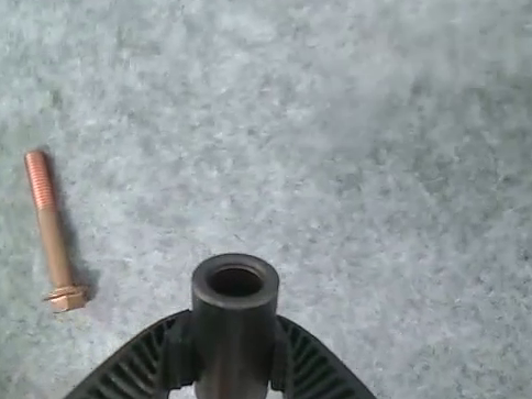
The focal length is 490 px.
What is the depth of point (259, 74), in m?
0.214
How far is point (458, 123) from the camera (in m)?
0.203
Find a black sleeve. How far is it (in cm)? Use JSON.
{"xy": [234, 334], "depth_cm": 11.1}
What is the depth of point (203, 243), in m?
0.224
